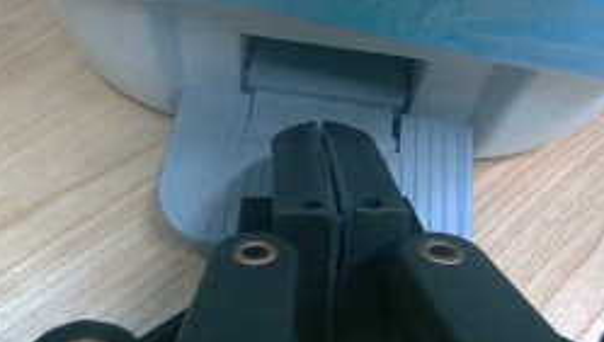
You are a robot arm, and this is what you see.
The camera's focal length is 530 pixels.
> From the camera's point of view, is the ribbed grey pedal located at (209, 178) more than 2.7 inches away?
Yep
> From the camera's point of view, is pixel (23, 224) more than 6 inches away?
Nope
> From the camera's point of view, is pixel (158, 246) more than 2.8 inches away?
Yep
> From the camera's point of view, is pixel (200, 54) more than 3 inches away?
Yep
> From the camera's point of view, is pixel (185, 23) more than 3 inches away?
Yep
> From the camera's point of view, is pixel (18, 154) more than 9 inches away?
Nope
